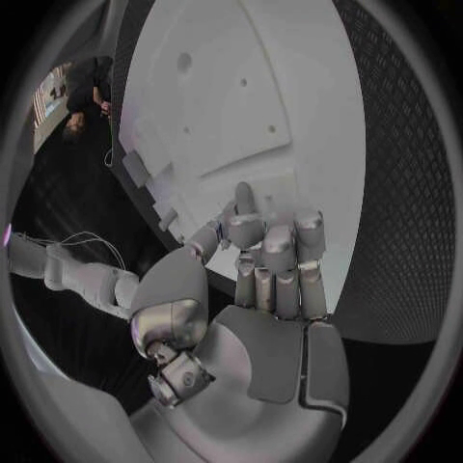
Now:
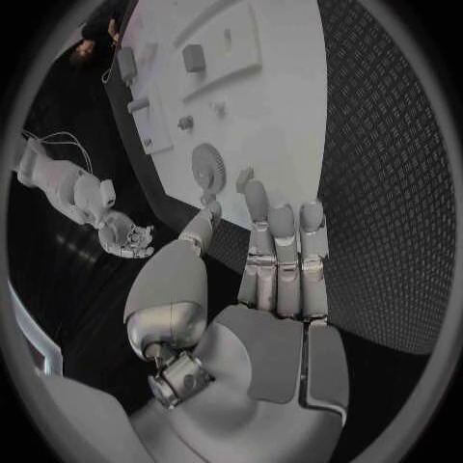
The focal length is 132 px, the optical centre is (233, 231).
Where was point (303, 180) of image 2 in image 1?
[332, 284]
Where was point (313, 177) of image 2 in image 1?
[339, 283]
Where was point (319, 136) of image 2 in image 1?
[345, 266]
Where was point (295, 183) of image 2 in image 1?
[326, 285]
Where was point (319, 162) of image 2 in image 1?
[344, 277]
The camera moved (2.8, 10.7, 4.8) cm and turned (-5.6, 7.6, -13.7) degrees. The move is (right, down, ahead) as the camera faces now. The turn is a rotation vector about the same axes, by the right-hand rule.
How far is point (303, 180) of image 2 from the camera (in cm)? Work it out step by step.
Same point in image 1: (332, 284)
Lens distortion: too large to triangulate
Depth: about 11.3 cm
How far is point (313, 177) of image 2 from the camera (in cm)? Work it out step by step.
Same point in image 1: (339, 283)
Lens distortion: too large to triangulate
Depth: about 10.4 cm
